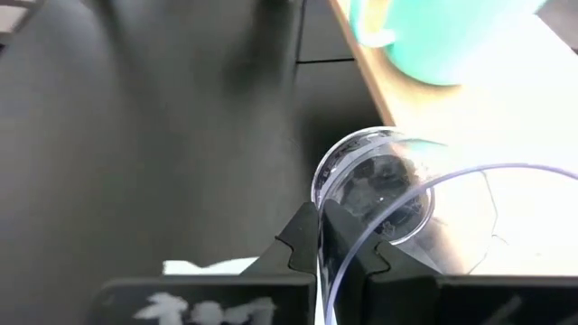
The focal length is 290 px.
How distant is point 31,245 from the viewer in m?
0.280

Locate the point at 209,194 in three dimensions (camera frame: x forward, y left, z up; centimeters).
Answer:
(32.4, 9.2, -3.5)

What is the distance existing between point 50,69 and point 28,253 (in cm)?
26.2

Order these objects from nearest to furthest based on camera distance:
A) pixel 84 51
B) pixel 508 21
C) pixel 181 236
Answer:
pixel 508 21 < pixel 181 236 < pixel 84 51

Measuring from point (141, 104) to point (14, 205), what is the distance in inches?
6.76

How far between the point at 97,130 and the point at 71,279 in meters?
0.176

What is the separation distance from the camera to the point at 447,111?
19.8 centimetres

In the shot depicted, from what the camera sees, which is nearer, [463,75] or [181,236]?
[463,75]

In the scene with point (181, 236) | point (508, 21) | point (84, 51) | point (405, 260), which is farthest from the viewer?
point (84, 51)

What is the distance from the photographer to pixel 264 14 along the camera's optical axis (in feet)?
1.658

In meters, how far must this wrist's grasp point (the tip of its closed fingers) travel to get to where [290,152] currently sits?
0.258

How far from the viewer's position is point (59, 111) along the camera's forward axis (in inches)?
14.43

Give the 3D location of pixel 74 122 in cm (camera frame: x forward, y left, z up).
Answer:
(36.0, 27.0, 5.1)

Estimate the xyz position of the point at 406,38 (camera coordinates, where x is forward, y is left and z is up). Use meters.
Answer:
(0.189, -0.075, 0.081)

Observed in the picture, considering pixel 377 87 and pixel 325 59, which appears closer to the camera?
pixel 377 87

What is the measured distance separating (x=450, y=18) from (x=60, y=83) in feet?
1.514

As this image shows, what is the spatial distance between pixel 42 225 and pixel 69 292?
79 millimetres

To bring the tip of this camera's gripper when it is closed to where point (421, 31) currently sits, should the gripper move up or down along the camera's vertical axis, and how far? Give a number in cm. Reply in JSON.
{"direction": "up", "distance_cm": 10.0}

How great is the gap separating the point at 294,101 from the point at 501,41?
10.32 inches

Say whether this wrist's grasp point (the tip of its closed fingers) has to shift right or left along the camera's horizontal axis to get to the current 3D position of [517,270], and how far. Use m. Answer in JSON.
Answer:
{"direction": "right", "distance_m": 0.100}

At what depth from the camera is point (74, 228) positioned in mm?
292

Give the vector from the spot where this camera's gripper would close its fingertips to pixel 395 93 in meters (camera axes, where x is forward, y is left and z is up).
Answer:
(0.093, -0.061, 0.067)

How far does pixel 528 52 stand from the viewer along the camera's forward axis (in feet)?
0.807

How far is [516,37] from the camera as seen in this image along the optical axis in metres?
0.257

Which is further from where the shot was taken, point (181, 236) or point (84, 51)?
point (84, 51)

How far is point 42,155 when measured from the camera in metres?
0.332

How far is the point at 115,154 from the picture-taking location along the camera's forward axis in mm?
340
